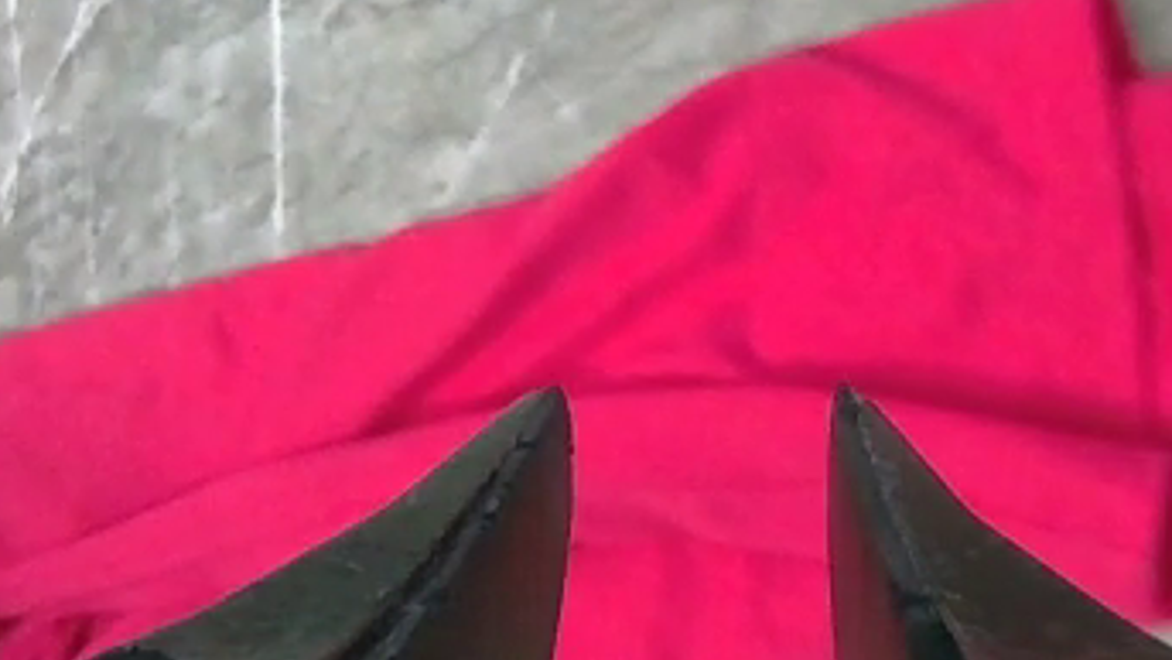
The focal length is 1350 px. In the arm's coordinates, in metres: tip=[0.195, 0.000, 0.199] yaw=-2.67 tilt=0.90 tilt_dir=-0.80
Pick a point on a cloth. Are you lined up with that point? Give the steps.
Cloth: pixel (955, 213)
Where the gripper would land if it went straight down: (997, 310)
Gap right in the picture ≈ -0.011 m
Gap up in the picture ≈ 0.023 m
Picture right, in the arm's axes = (cos(yaw), sin(yaw)) = (cos(-2.67), sin(-2.67)) = (-0.891, -0.454)
Picture up, in the arm's axes = (-sin(yaw), cos(yaw)) = (0.454, -0.891)
Move = gap right × picture right + gap up × picture up = -0.011 × (-0.891, -0.454) + 0.023 × (0.454, -0.891) = (0.020, -0.015) m
Target = tip + move = (0.195, 0.000) + (0.020, -0.015) = (0.215, -0.015) m
Distance to move = √(0.020² + (-0.015)²) = 0.025 m
Lined up (within 0.02 m)? 0.025 ≥ 0.02, so no
